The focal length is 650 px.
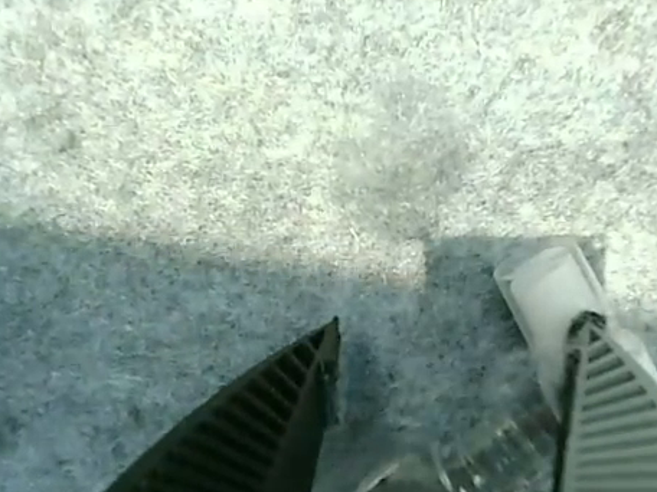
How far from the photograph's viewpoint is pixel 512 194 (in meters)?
0.131

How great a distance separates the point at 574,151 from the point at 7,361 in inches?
5.24

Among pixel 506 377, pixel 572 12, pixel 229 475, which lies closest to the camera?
pixel 229 475

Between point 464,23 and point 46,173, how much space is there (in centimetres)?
9.1

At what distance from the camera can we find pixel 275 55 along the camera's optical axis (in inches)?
5.05

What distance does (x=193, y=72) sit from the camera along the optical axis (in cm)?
13.1

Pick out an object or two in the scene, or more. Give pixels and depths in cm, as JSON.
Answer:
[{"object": "bare bottle", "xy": [474, 472], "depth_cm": 14.0}]

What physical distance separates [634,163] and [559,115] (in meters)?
0.018

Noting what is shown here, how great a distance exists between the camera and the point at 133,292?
14.6 cm

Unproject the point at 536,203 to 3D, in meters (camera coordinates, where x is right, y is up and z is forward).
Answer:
(0.042, 0.009, 0.131)

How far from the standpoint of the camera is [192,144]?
0.135 meters

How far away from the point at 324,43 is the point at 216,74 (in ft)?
0.073

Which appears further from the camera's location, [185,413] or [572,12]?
[185,413]

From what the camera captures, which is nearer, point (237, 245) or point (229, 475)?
point (229, 475)

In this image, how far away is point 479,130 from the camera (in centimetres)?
12.8

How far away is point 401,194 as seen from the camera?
13.3cm

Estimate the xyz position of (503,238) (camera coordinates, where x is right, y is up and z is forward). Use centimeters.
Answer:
(3.6, 0.2, 13.3)

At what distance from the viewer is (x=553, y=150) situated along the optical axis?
128 mm
